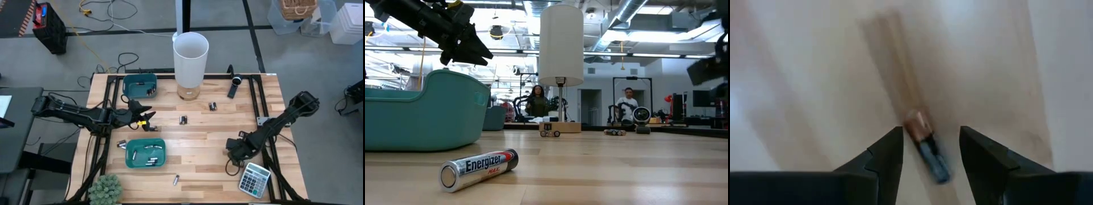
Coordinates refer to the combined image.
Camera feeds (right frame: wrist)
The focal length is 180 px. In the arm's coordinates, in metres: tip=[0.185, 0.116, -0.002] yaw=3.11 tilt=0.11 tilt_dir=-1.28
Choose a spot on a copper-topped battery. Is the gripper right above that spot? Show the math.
Copper-topped battery: at (925, 144)
Where the gripper would land: (930, 129)
Offset right in the image ~ -0.004 m
Offset up in the image ~ -0.011 m
Image right, in the arm's axes = (cos(yaw), sin(yaw)) = (cos(3.11), sin(3.11)) = (-1.000, 0.032)
Image up, in the arm's axes = (-sin(yaw), cos(yaw)) = (-0.032, -1.000)
Move = offset right * image right + offset up * image up = -0.004 * (-1.000, 0.032) + (-0.011) * (-0.032, -1.000) = (0.004, 0.011) m
New position = tip + move = (0.185, 0.116) + (0.004, 0.011) = (0.189, 0.127) m
Length of the move = sqrt(0.004**2 + 0.011**2) = 0.012 m
Lined up (within 0.02 m)? 0.012 < 0.02, so yes
